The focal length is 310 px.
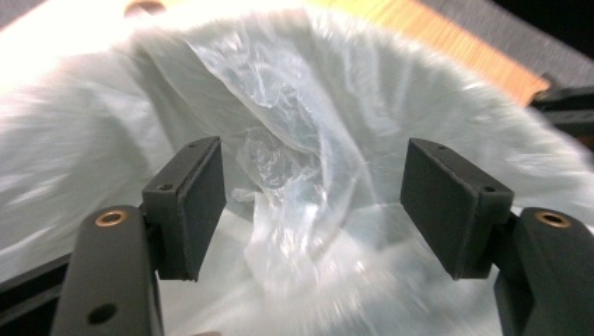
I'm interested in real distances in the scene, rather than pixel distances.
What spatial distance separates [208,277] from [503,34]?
1475 millimetres

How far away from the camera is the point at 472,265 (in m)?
0.080

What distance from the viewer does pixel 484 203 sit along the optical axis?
2.88 inches

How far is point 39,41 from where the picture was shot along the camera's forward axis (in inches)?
12.32

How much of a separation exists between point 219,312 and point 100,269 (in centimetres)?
21.9

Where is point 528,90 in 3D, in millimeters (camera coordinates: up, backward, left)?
(91, -353, -272)

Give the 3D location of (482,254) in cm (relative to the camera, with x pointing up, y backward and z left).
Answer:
(-2.2, -7.9, -4.8)

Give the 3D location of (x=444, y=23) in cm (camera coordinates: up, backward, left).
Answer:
(18.0, -37.4, -18.3)

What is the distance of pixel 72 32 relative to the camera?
1.055ft

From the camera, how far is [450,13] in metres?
1.223

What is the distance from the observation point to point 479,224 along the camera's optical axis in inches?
2.96

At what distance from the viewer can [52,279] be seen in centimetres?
6.5

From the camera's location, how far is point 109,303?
0.049 metres

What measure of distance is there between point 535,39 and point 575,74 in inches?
7.95

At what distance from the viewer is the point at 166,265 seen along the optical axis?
78 millimetres

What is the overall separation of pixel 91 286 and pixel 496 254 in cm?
8.8
